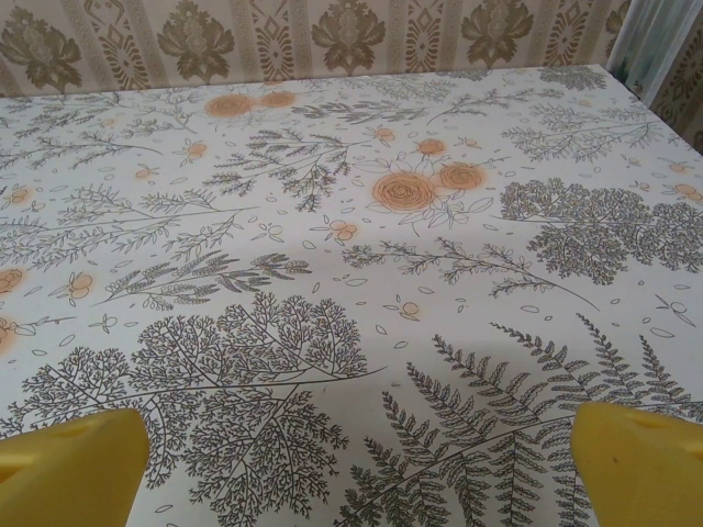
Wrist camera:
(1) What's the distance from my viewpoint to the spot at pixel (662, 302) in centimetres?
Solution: ~21.2 centimetres.
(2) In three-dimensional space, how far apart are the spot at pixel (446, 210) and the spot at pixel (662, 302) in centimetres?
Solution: ~12.2 centimetres.
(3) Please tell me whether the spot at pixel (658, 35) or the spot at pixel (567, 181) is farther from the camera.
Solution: The spot at pixel (658, 35).
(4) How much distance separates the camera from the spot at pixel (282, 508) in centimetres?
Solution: ~15.4 centimetres.
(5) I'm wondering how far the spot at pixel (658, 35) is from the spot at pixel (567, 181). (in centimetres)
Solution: ~23.9 centimetres.
